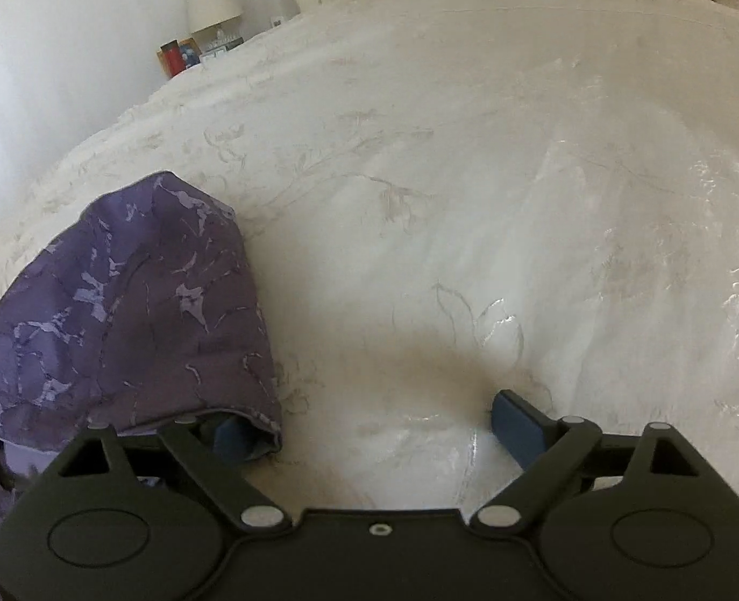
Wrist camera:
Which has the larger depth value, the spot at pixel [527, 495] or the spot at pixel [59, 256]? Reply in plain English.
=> The spot at pixel [59, 256] is deeper.
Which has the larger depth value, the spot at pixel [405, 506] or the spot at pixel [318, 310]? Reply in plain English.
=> The spot at pixel [318, 310] is deeper.
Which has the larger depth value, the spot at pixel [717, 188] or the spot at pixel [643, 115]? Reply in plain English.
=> The spot at pixel [643, 115] is deeper.
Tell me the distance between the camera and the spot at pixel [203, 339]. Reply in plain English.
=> Roughly 135 mm.
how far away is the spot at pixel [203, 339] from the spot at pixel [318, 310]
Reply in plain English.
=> About 53 mm, straight-line.
